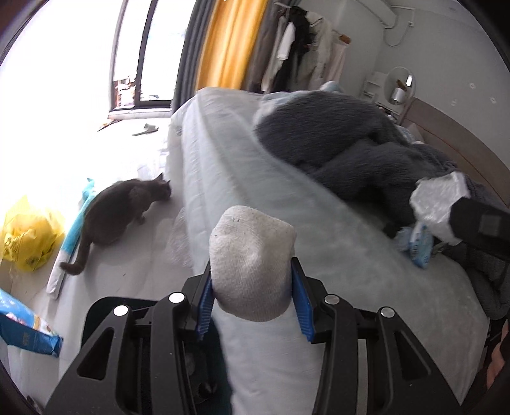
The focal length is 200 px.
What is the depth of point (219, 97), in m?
0.656
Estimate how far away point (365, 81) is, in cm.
184.6
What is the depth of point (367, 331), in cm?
6.2
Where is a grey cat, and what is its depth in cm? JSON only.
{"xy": [123, 203], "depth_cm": 56.7}
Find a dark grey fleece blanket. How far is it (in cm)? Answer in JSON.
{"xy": [338, 139], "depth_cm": 24.0}
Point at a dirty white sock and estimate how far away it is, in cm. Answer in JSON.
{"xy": [250, 244], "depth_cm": 10.1}
